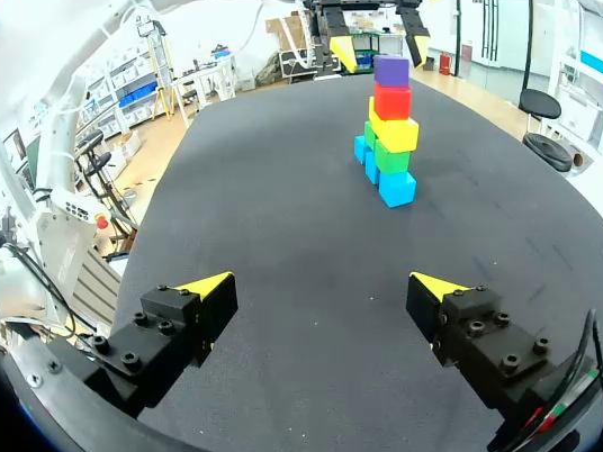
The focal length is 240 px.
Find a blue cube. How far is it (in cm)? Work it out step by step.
Position in the image: (396, 189)
Edges: (396, 173), (399, 204)
Size in pixels = √((399 - 396)² + (204 - 173)²) = 31 px
Physical size ≈ 3.4 cm
Depth = focal length · physical size / size in pixels = 240 · 3.4 / 31 = 26.3 cm
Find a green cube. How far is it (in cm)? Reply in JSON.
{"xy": [392, 162], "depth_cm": 24.0}
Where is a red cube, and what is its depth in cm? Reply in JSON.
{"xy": [392, 99], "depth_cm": 21.1}
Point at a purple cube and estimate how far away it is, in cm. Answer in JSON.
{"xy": [392, 69], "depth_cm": 20.1}
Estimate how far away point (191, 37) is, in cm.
285.4
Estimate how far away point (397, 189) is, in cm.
24.4
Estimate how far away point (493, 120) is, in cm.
220.7
